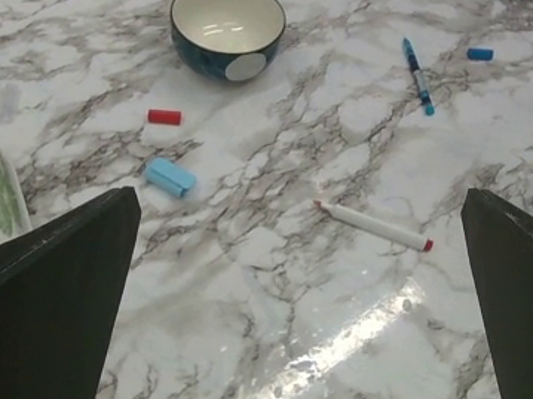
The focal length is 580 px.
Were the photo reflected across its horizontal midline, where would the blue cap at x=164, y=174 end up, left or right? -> left
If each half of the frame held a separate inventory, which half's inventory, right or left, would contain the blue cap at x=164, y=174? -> left
